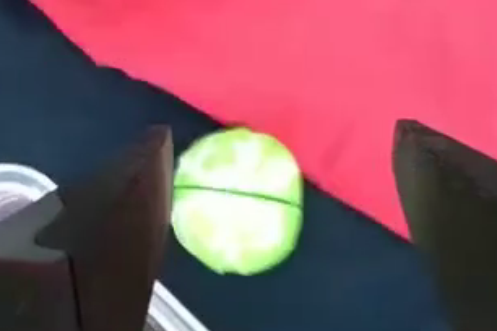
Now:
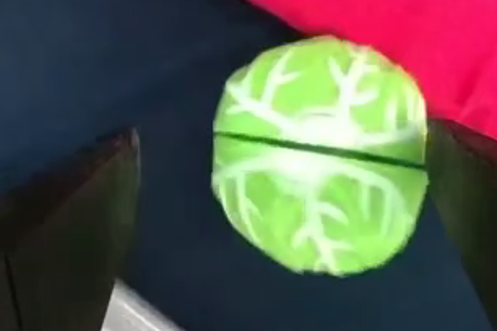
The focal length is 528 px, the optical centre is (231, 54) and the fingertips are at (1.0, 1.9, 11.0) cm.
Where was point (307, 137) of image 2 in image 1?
[224, 185]
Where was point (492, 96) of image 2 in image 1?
[347, 165]
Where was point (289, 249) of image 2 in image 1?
[215, 257]
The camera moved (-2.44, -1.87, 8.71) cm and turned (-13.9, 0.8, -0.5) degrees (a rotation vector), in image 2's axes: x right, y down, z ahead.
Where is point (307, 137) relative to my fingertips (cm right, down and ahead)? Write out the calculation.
Same point in image 1: (224, 185)
Lens distortion: small
Corrected for the turn = (224, 185) rotated by (13.9, -0.8, 0.5) degrees = (216, 54)
Disparity in x = 216 − 307 = -91 px
Pixels from centre = 216 − 231 = -15 px
Depth = (focal length × move right − pixels from centre × move ahead) / disparity = (528 × (-2.44) − (-15) × 8.71) / (-91) = (-1288.32 − (-130.65)) / (-91) = -1157.67 / (-91) = 12.7 cm
Right of the camera = (x − centre x) × depth / focal length = (307 − 231) × 12.7 / 528 = 1.8 cm
Down from the camera = (y − centre y) × depth / focal length = (137 − 54) × 12.7 / 528 = 2.0 cm
From the fingertips = (right, down, depth) − fingertips = (1.8, 2.0, 12.7) − (1.0, 1.9, 11.0) = (0.8, 0.1, 1.7) cm
Between the fingers? no
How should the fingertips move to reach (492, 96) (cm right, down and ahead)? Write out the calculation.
Same point in image 1: (347, 165)
Lens distortion: small
Corrected for the turn = (347, 165) rotated by (13.9, -0.8, 0.5) degrees = (337, 36)
Disparity in x = 337 − 492 = -155 px
Pixels from centre = 337 − 231 = 106 px
Depth = (focal length × move right − pixels from centre × move ahead) / disparity = (528 × (-2.44) − 106 × 8.71) / (-155) = (-1288.32 − 923.26) / (-155) = -2211.58 / (-155) = 14.3 cm
Right of the camera = (x − centre x) × depth / focal length = (492 − 231) × 14.3 / 528 = 7.1 cm
Down from the camera = (y − centre y) × depth / focal length = (96 − 54) × 14.3 / 528 = 1.1 cm
From the fingertips = (right, down, depth) − fingertips = (7.1, 1.1, 14.3) − (1.0, 1.9, 11.0) = (6.1, -0.8, 3.3) cm
Between the fingers? no
